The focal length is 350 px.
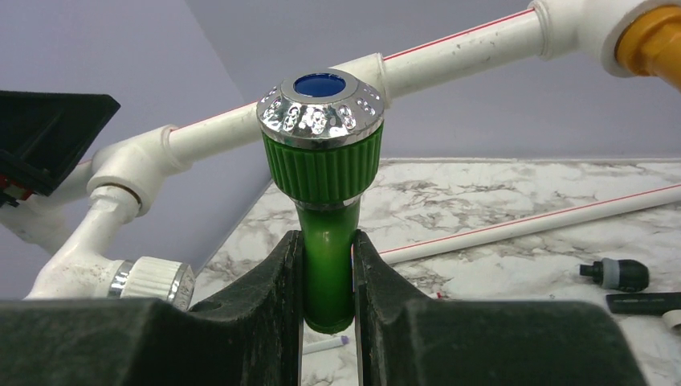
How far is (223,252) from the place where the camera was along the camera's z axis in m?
0.77

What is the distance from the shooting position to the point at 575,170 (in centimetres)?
60.4

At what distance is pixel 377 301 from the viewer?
0.08 m

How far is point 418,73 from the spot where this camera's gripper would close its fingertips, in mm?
107

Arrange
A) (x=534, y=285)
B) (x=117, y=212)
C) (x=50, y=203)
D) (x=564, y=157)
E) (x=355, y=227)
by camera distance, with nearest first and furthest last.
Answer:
1. (x=355, y=227)
2. (x=117, y=212)
3. (x=50, y=203)
4. (x=534, y=285)
5. (x=564, y=157)

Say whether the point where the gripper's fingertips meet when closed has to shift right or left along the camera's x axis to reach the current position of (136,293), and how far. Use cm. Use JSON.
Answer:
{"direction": "left", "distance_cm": 9.7}

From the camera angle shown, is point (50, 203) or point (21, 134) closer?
point (21, 134)

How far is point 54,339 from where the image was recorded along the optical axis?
0.103ft

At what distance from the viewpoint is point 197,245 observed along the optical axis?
80.2 cm

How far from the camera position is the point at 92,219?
0.20 meters

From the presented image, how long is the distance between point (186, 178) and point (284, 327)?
29.87 inches

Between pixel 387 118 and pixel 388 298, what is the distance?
706 mm

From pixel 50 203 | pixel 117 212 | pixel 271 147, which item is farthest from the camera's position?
pixel 50 203

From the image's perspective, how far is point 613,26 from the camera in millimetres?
151

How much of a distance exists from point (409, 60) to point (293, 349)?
0.16m

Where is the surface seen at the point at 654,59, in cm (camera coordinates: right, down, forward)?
(13.0, -5.6, 14.4)

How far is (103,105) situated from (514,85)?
1.940ft

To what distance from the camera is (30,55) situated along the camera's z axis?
0.54 meters

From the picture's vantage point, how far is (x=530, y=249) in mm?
518

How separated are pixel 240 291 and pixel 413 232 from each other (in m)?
0.56

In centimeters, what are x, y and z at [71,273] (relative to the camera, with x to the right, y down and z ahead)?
(-13.5, 3.9, 17.1)

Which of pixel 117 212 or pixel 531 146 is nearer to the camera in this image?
pixel 117 212

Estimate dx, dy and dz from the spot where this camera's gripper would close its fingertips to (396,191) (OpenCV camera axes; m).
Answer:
(0.117, -0.025, 0.576)

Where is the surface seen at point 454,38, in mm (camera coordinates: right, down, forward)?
(61, -85, 188)

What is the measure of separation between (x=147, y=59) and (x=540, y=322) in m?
0.82

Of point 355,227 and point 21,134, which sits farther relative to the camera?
point 21,134

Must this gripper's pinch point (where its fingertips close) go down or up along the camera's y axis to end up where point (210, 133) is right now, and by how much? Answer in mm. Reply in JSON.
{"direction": "up", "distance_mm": 58}
